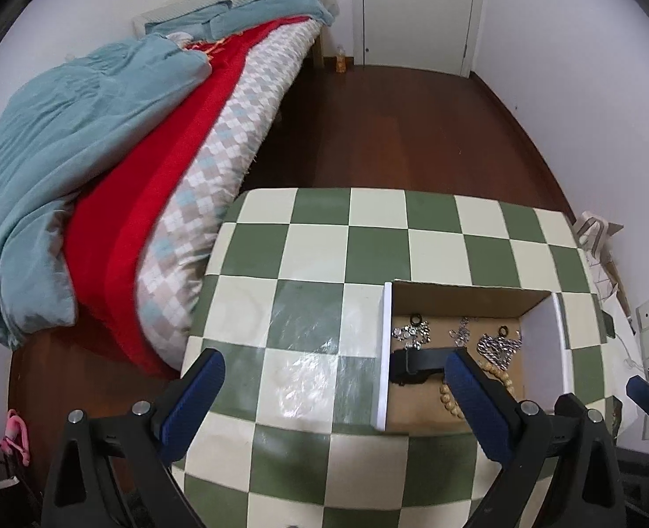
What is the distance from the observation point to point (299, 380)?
0.246m

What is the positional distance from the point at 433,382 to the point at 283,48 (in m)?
1.079

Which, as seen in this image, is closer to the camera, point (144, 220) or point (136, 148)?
point (144, 220)

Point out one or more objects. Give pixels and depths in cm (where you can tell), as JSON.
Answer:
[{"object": "white door", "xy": [415, 16]}, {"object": "box", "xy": [386, 346], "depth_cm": 18.8}, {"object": "beads", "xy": [446, 395]}]

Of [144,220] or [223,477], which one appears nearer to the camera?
[223,477]

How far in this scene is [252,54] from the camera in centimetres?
68.3

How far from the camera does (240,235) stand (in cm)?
33.9

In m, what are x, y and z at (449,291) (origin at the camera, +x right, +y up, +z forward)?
(0.108, -0.023, 0.216)

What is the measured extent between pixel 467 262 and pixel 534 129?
52.51 inches

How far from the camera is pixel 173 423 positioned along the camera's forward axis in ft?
0.211

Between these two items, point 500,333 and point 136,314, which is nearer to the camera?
point 500,333

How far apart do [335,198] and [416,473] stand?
34.0cm

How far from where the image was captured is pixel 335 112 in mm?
1259

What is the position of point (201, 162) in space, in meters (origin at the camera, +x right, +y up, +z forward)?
(-0.211, 0.175, 0.407)

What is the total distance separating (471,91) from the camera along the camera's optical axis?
143.6cm

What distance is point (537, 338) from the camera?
8.16 inches

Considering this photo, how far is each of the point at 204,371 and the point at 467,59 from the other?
239.2 cm

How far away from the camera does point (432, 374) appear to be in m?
0.219
